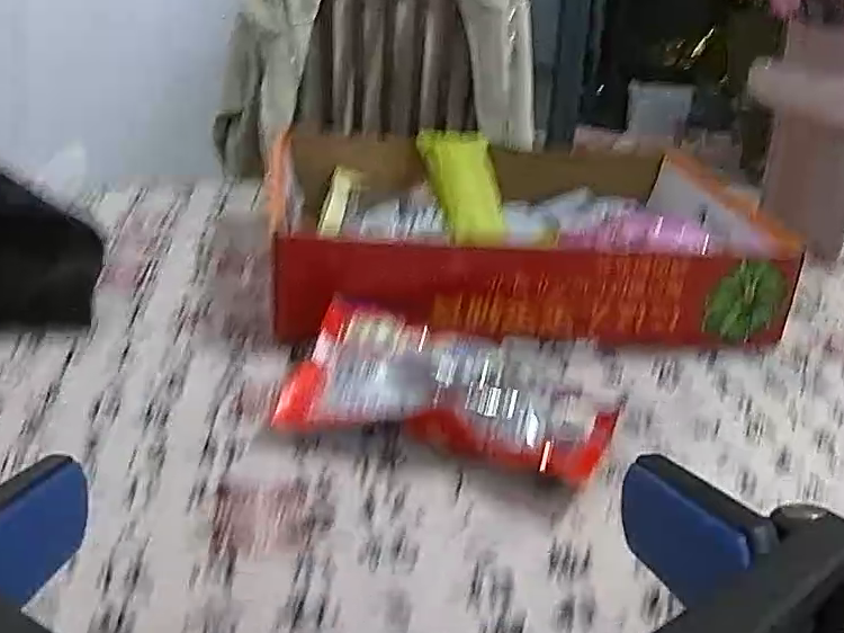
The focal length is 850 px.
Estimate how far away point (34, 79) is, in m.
1.75
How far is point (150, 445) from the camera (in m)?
0.36
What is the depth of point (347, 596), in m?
0.28
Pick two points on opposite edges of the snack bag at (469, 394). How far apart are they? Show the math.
Actual span ~ 15.7 cm
Edges: (299, 362), (615, 423)
Apparent span = sqrt((615 - 299)**2 + (423 - 362)**2) = 322 px
